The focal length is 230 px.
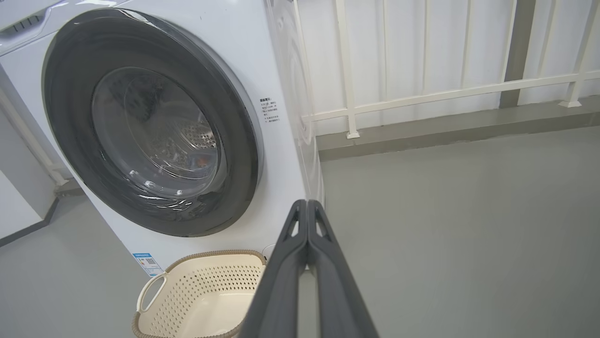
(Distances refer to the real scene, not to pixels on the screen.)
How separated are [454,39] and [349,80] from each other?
51.8 cm

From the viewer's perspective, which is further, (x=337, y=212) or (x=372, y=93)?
(x=372, y=93)

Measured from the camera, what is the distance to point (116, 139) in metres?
0.510

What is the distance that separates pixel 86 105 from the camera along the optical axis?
17.49 inches

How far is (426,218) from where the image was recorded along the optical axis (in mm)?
712

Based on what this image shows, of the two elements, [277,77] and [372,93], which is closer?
[277,77]

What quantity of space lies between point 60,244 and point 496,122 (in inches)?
84.83

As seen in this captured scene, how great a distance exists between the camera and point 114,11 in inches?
13.39

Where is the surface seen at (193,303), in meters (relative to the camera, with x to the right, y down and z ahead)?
(-0.285, 0.362, 0.600)

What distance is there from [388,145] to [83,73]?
1.122 metres

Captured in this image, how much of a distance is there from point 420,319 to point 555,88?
1.392m

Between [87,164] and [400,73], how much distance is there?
121.7 centimetres

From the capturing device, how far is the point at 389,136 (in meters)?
1.150

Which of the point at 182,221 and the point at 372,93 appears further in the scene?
the point at 372,93

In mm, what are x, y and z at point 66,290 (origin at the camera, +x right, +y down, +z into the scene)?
(-821, 430, 751)

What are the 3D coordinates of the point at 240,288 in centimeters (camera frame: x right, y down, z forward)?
(-16.0, 32.0, 60.5)

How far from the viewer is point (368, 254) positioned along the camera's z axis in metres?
0.638

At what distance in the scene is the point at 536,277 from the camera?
47.2 cm

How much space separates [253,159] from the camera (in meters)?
0.418

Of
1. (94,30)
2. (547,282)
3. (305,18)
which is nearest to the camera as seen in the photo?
(94,30)

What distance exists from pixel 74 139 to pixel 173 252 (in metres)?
0.360

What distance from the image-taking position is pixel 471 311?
448 mm

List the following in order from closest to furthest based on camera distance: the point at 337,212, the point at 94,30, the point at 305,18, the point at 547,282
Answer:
1. the point at 94,30
2. the point at 547,282
3. the point at 337,212
4. the point at 305,18
